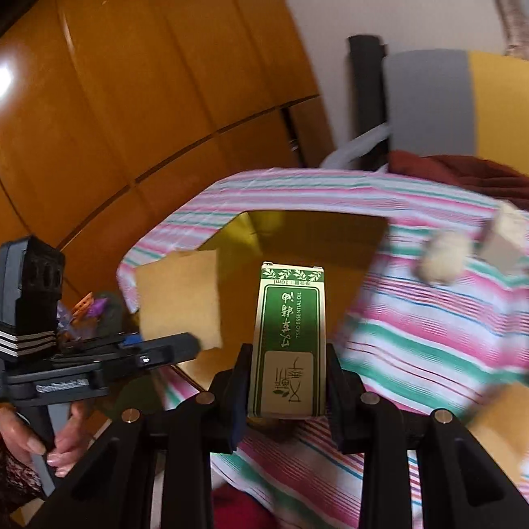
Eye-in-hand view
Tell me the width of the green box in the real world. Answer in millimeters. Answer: 32 millimetres
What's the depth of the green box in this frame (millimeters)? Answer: 105 millimetres
